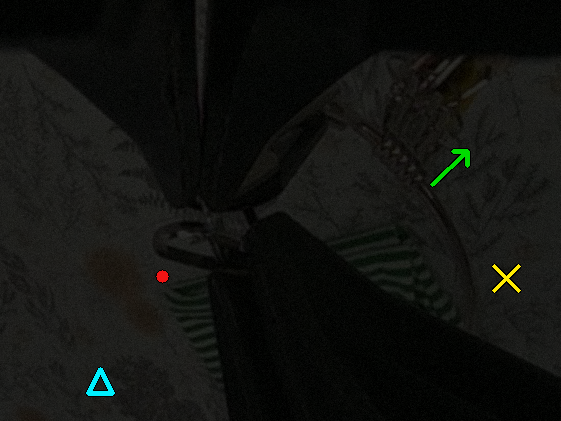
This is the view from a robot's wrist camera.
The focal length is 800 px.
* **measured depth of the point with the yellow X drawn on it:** 47.4 cm.
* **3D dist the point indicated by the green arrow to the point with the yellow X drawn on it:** 8.2 cm.
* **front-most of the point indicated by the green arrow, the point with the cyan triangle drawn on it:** The point indicated by the green arrow.
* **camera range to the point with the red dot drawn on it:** 56.0 cm.
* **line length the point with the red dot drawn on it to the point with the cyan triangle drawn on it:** 13.7 cm.
